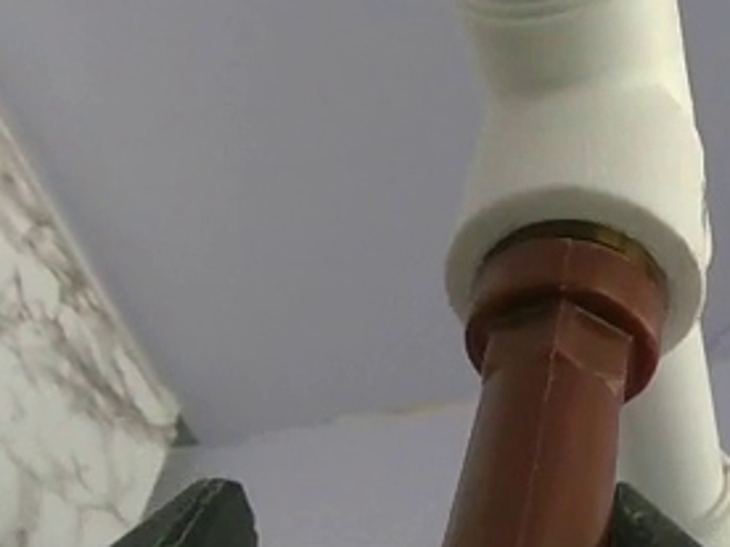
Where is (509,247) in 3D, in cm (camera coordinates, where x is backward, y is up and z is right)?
(-14.4, 0.4, 2.0)

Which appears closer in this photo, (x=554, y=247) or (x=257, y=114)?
(x=554, y=247)

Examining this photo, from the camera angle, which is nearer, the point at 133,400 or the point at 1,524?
the point at 1,524

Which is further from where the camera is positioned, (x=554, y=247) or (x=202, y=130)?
(x=202, y=130)

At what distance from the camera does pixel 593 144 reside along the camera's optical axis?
142 millimetres

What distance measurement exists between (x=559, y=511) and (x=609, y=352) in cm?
3.0

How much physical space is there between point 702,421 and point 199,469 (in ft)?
2.076

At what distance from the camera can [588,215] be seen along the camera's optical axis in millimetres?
140

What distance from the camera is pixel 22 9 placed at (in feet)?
2.063

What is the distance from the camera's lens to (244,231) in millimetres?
696

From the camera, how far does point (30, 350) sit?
640 mm

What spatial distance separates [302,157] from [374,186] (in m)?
0.047

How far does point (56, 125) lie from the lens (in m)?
0.670

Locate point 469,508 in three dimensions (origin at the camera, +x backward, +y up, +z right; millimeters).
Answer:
(-115, -27, 12)

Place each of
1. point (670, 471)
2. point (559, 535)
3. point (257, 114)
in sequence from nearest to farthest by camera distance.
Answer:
point (559, 535)
point (670, 471)
point (257, 114)

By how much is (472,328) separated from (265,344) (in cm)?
61.3

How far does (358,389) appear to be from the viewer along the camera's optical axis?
0.762 meters

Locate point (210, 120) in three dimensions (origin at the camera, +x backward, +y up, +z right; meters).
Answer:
(-0.651, 0.092, -0.092)

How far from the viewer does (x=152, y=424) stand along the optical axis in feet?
2.457

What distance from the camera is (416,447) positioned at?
731 millimetres

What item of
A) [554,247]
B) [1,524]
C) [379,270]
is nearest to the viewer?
[554,247]

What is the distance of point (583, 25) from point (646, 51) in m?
0.011
